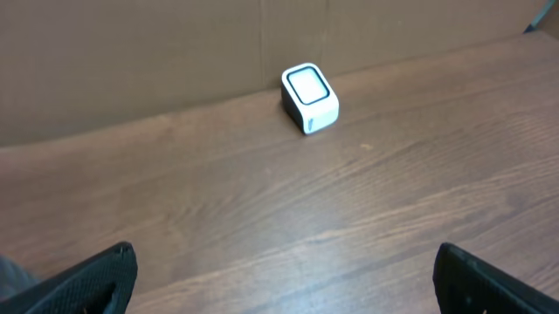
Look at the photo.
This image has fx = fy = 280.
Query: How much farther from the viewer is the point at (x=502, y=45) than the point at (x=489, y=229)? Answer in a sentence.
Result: Compared with the point at (x=489, y=229), the point at (x=502, y=45) is farther from the lens by 32.8 cm.
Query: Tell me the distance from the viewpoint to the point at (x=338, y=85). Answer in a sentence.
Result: From the lens, the point at (x=338, y=85) is about 70.7 cm away.
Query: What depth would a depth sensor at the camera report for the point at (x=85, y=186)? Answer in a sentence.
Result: The point at (x=85, y=186) sits 53.5 cm from the camera.
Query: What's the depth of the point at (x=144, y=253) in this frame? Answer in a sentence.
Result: Measured from the camera, the point at (x=144, y=253) is 46.2 cm away.
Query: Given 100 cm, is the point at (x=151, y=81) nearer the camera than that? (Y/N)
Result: Y
